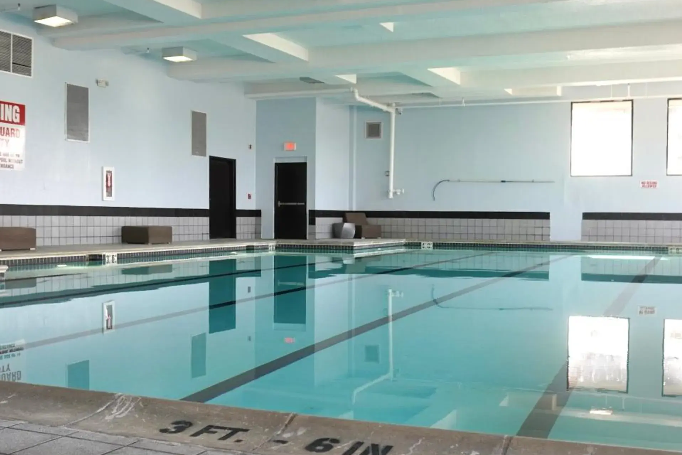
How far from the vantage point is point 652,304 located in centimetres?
645

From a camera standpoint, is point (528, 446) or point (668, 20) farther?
point (668, 20)

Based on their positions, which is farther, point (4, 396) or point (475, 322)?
point (475, 322)

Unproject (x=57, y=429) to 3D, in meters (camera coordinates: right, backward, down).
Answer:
(-0.82, -2.19, 0.59)

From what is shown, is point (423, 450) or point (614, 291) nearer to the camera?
point (423, 450)

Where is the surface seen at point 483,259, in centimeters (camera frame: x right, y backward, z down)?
(226, -1212, 51)

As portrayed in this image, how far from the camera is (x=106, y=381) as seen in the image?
137 inches

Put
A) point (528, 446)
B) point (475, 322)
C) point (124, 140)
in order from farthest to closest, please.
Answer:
1. point (124, 140)
2. point (475, 322)
3. point (528, 446)

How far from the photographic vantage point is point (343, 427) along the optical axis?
2.17 meters

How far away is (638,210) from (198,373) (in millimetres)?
13009

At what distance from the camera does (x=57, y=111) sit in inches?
424

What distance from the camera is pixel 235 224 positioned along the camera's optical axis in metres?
15.4

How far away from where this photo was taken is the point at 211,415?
2308 millimetres

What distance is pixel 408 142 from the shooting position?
16.6m

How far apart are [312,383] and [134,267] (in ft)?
21.4

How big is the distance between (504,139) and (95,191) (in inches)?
331

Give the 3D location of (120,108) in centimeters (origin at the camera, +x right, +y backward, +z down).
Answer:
(-347, -1193, -187)

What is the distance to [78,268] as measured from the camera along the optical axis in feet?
29.3

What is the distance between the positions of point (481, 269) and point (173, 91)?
20.8 ft

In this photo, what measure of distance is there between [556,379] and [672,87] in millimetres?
12065

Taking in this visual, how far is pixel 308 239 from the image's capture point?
1556cm

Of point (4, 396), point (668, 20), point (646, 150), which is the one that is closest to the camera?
point (4, 396)

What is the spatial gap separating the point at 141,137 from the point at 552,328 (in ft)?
29.1
